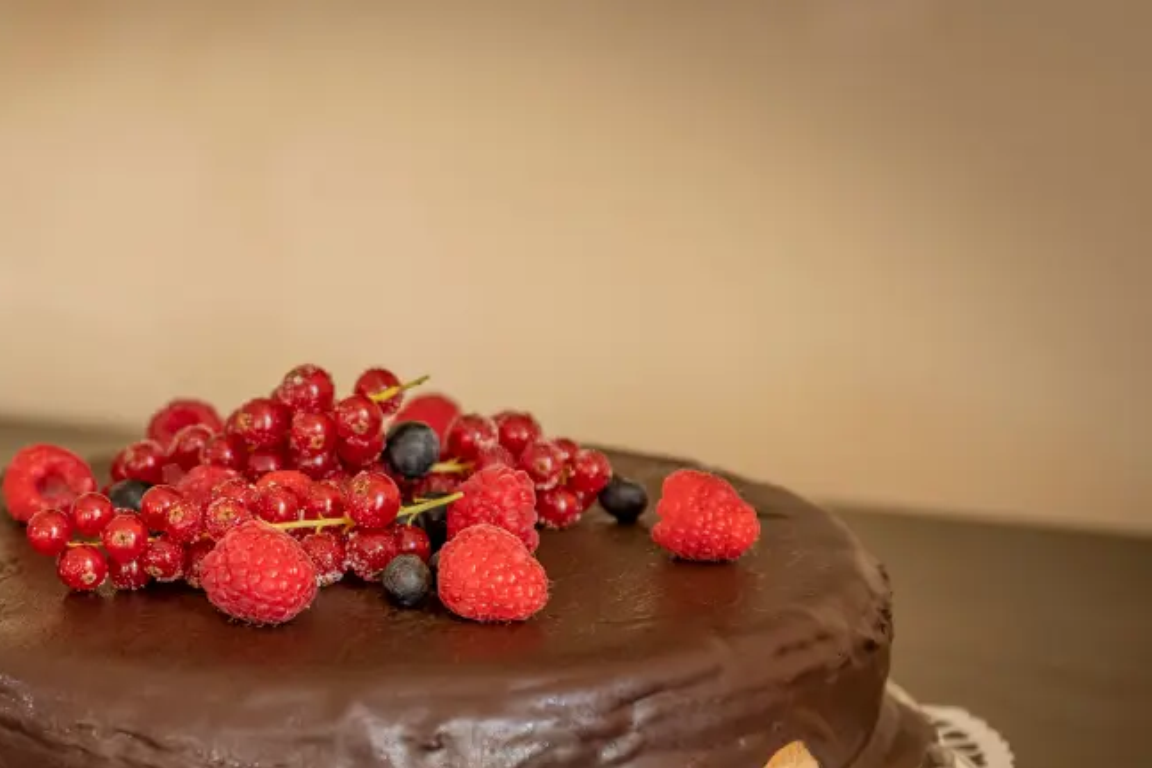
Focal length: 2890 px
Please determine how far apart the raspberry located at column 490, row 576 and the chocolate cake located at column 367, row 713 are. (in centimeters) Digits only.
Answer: 5.6
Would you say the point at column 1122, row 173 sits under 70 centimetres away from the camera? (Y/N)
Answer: N
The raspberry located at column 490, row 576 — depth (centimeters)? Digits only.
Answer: 68.9
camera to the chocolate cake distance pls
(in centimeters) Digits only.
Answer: 65.3
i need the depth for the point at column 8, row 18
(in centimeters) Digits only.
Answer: 120.5
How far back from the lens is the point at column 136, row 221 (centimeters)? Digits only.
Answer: 121.0
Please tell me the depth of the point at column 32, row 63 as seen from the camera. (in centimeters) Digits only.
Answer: 120.8
